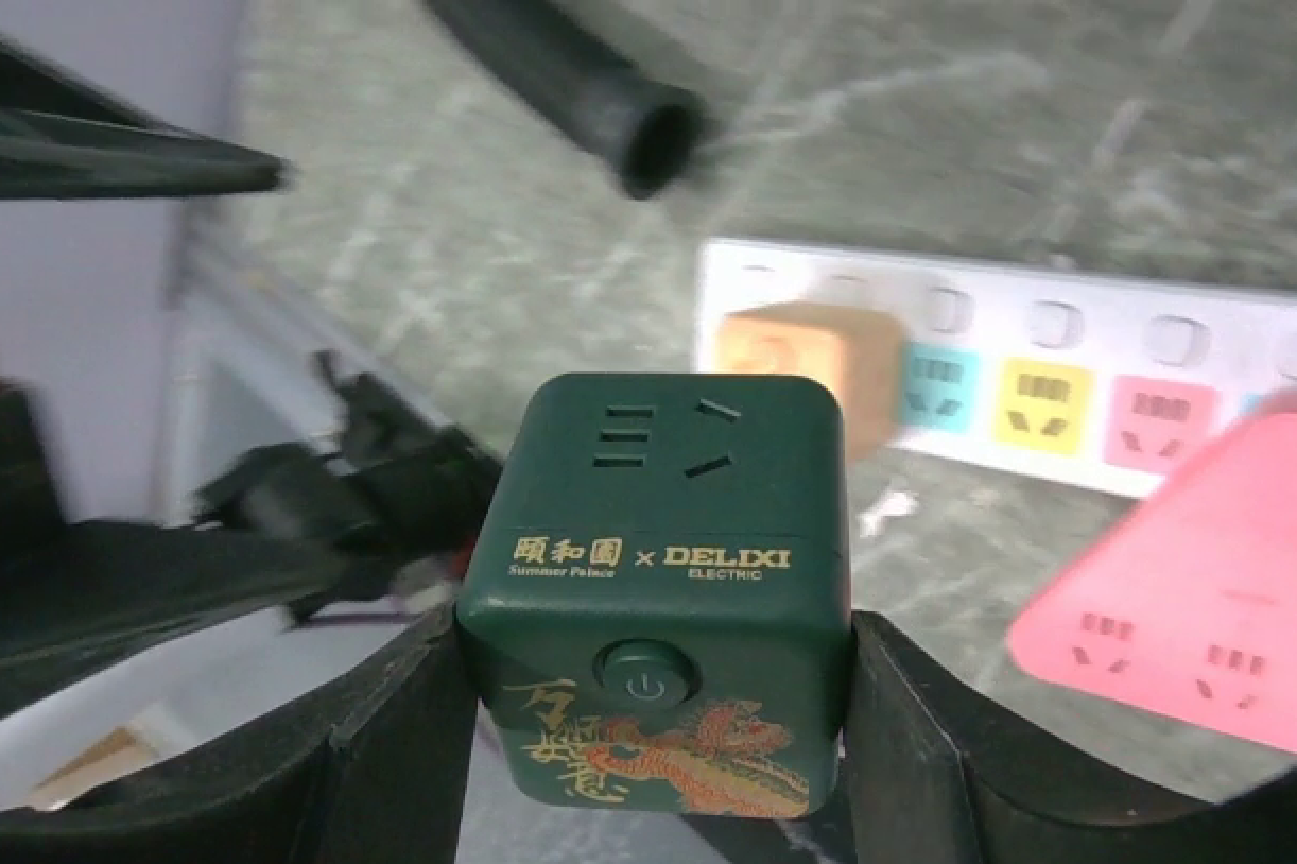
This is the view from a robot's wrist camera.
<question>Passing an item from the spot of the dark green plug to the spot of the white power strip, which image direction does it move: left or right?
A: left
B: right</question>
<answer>B</answer>
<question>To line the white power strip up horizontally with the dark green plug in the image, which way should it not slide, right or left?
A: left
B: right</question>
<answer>B</answer>
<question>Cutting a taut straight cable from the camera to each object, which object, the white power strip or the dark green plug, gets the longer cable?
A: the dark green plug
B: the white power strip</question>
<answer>B</answer>
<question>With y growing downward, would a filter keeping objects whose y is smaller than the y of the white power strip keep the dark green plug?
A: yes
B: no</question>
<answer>B</answer>
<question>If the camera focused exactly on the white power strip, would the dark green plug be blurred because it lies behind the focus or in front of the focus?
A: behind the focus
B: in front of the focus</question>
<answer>B</answer>
